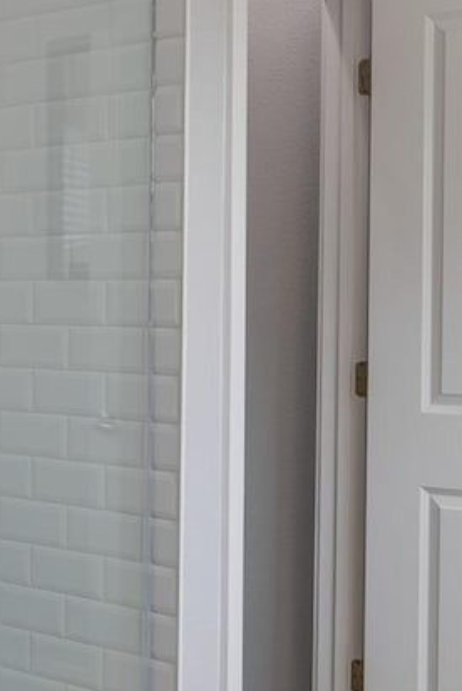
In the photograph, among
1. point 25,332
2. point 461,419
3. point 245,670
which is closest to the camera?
point 25,332

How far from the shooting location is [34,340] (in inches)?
62.3

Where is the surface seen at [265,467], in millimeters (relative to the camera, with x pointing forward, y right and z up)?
(2762, 95, -344)

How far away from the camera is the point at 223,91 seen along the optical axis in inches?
67.1

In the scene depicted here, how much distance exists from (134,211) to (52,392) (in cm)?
33

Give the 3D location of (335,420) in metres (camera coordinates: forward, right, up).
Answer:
(2.51, 0.27, -0.19)

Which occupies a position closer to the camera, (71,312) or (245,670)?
(71,312)

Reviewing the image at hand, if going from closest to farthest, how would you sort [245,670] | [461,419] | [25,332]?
[25,332]
[461,419]
[245,670]

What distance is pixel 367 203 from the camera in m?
2.47

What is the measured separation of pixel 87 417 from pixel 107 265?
0.84 ft

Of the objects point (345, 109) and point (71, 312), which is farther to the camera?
point (345, 109)

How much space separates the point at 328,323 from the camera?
2513 mm

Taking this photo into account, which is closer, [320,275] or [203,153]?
[203,153]

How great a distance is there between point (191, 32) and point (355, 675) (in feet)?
5.49

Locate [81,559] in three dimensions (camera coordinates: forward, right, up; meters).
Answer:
(1.62, -0.25, -0.36)

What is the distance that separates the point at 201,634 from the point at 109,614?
0.55 feet

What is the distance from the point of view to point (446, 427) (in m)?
2.34

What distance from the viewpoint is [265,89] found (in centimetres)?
274

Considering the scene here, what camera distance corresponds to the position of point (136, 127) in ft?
5.28

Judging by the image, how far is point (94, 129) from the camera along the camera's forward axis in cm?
158

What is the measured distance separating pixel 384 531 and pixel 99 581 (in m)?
0.99

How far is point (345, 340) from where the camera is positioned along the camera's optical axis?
250 centimetres

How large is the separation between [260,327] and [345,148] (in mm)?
569
